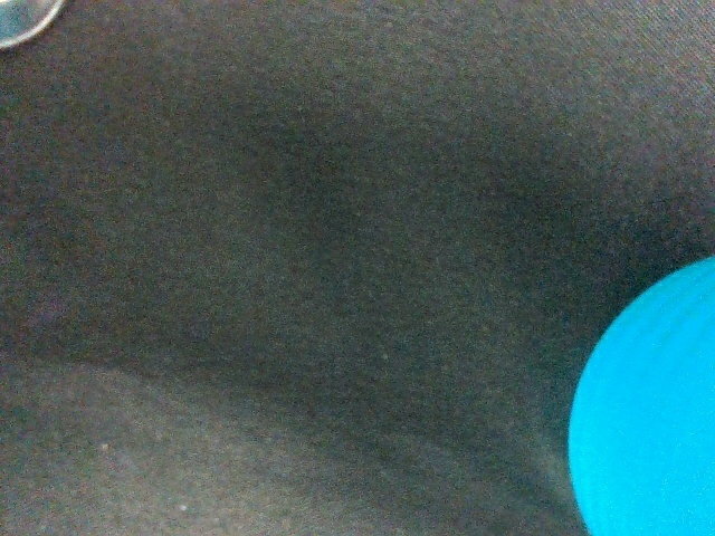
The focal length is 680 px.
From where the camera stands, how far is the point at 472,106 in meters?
0.117

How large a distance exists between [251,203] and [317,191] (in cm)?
1.2

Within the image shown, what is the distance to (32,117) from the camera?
0.390 feet

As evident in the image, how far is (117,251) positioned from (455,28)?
70mm

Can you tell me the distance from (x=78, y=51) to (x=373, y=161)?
0.054 meters

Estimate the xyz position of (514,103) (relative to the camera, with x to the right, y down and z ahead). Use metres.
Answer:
(0.027, -0.028, 0.117)

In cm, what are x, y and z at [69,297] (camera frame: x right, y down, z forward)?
(-5.0, 0.5, 11.9)

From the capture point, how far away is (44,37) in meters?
0.119

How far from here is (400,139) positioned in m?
0.117

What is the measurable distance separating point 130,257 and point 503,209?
6.5 centimetres

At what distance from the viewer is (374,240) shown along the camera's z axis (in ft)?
0.386

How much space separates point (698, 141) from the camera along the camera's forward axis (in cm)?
11.6

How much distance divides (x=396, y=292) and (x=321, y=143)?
0.095 ft

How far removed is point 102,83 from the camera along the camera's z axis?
0.119 m

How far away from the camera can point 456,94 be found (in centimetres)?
11.7

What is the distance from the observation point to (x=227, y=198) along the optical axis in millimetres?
118

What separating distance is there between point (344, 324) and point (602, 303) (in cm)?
4.4

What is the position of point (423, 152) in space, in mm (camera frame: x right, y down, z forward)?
(11, -20, 117)
